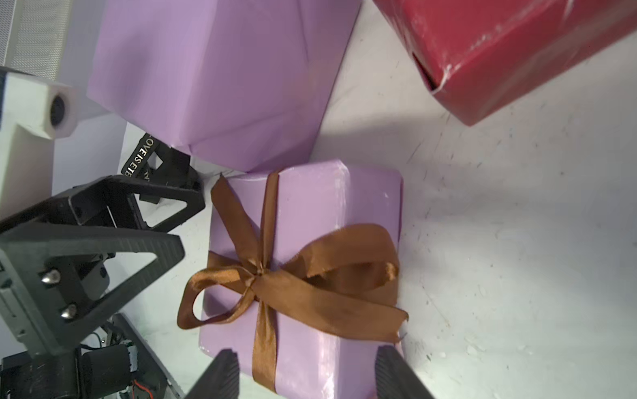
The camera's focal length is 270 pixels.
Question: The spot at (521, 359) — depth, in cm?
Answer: ~16.3 cm

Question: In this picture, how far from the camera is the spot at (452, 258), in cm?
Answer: ~19.0 cm

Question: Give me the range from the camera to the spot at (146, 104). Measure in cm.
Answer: ~19.1 cm

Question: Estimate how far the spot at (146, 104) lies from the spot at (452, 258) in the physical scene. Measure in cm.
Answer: ~23.7 cm

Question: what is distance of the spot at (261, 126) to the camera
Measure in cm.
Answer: ~20.3 cm

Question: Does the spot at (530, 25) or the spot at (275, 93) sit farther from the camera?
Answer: the spot at (275, 93)

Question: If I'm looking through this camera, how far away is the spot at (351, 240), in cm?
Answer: ~14.7 cm

